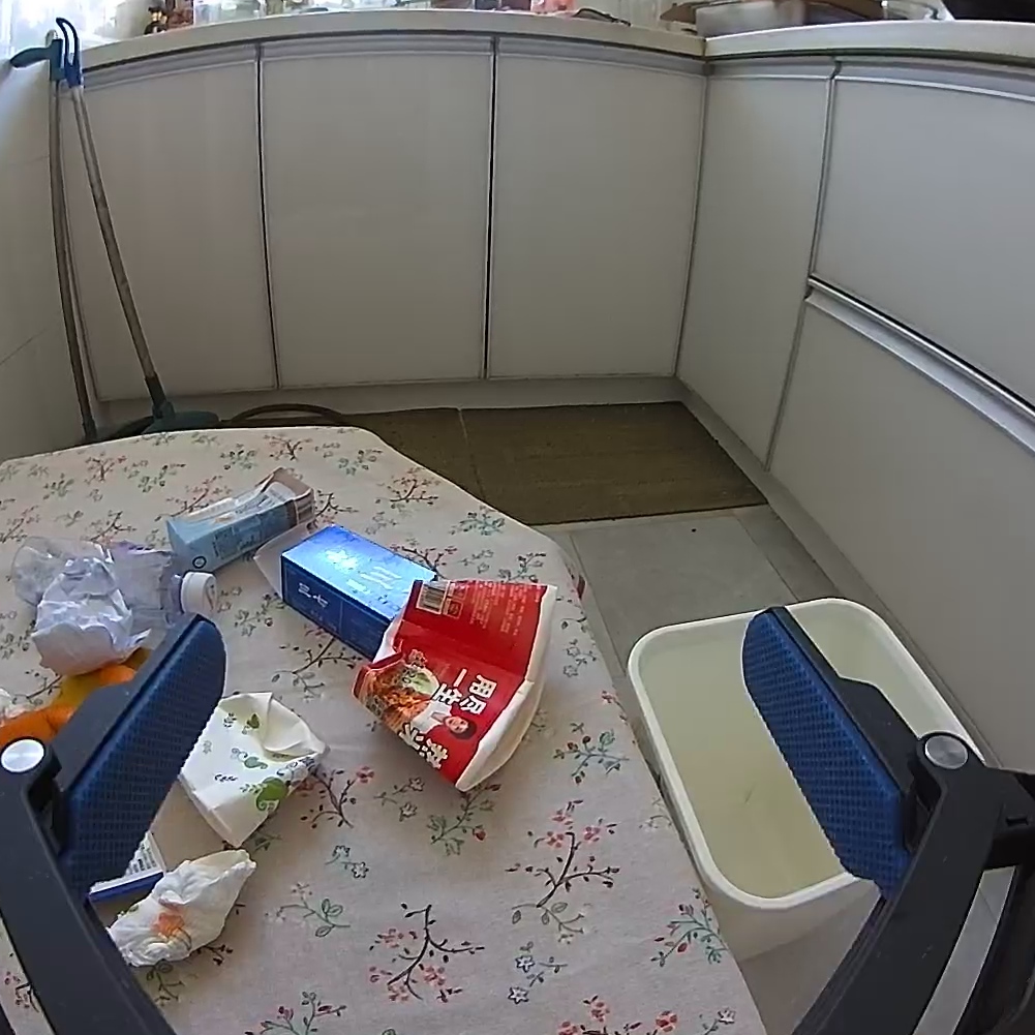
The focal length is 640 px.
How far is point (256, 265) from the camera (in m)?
1.06
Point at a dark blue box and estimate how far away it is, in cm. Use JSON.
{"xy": [343, 581], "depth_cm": 41.3}
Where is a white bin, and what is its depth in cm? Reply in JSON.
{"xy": [774, 880], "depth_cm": 44.9}
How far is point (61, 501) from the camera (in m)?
0.52
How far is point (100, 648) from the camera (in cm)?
33.4
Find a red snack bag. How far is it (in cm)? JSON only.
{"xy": [453, 679], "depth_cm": 35.5}
